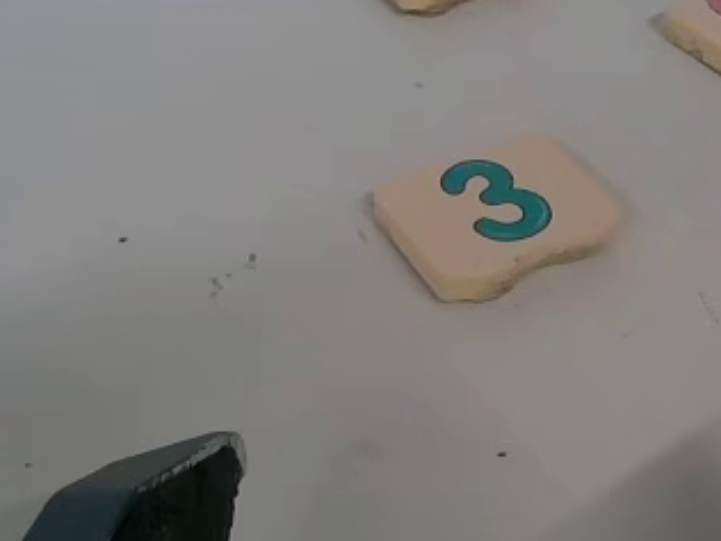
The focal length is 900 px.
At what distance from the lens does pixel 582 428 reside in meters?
0.13

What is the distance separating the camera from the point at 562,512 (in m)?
0.12

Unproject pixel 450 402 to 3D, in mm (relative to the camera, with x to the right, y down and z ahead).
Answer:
(13, 20, 132)

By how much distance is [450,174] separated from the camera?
162mm

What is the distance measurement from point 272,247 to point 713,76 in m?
0.10

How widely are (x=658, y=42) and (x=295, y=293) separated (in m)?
0.10

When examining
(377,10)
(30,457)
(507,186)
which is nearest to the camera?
(30,457)

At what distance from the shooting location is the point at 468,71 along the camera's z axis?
188mm

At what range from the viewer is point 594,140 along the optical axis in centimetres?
17.3

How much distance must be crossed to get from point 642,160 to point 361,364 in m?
0.07

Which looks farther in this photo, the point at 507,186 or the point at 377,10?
the point at 377,10

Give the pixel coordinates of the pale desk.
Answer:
(10, 163)

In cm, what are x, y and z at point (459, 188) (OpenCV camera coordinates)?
(1.8, -1.4, 15.9)

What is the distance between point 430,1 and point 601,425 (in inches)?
4.45

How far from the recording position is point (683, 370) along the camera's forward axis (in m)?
0.14

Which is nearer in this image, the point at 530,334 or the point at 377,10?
the point at 530,334

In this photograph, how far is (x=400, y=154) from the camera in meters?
0.17

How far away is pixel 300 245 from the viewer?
0.505 feet
